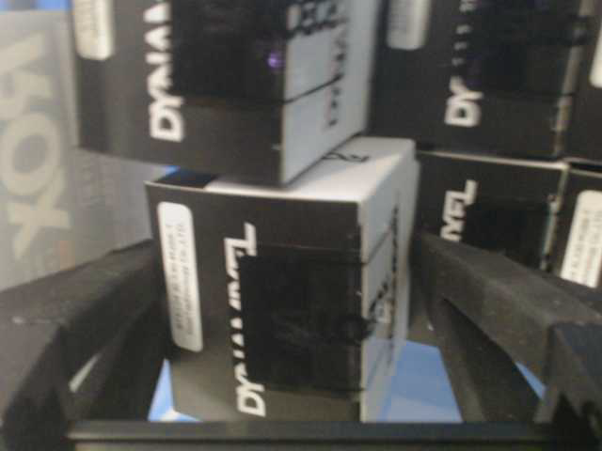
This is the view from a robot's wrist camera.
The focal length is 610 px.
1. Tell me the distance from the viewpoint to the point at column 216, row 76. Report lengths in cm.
It's roughly 11.3 centimetres from the lens.
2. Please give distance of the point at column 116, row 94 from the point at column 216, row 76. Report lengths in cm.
Around 2.3 centimetres, point to point.
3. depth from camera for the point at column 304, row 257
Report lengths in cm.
Close to 13.1 centimetres.
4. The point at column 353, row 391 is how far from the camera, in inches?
That's 4.9 inches.
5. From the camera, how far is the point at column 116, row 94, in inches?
The point at column 116, row 94 sits about 4.8 inches away.
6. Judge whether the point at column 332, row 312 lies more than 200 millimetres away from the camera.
No.
